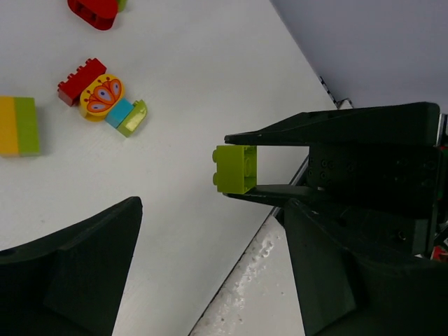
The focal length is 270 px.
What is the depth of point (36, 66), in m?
0.338
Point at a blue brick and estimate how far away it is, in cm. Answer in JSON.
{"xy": [120, 111], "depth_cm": 35.7}
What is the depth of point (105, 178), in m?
0.368
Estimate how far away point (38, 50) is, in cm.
34.1
